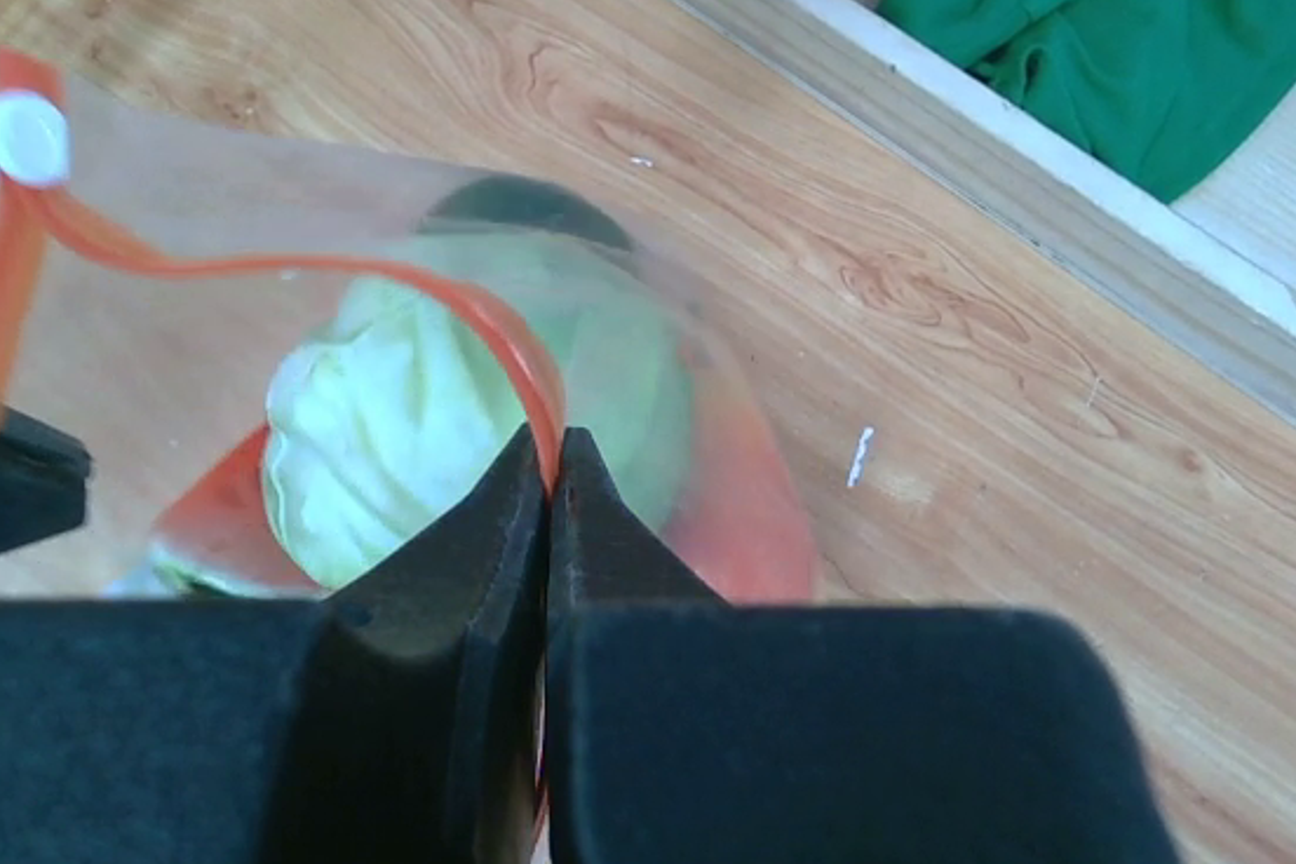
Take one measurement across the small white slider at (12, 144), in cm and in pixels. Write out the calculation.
Physical size: about 1.5 cm
Endpoints: (12, 90), (12, 177)
Apparent size = 177 - 90 = 87 px
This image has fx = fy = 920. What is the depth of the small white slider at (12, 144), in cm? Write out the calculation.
Depth = focal length * physical size / apparent size = 920 * 1.5 / 87 = 15.9 cm
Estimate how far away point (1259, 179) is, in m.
0.39
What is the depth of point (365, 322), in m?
0.18
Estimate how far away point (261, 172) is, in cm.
40.2
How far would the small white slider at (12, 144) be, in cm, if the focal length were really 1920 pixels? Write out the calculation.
Depth = focal length * physical size / apparent size = 1920 * 1.5 / 87 = 33.1 cm
